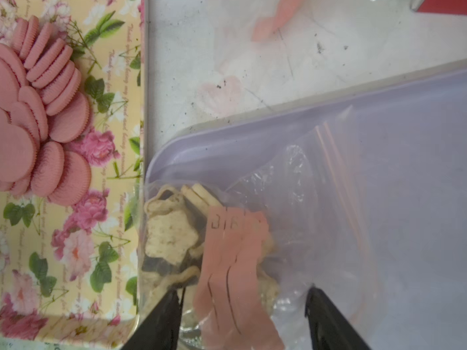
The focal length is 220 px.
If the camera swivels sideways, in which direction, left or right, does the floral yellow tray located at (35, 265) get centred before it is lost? left
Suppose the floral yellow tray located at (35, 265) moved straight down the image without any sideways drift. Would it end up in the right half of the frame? no
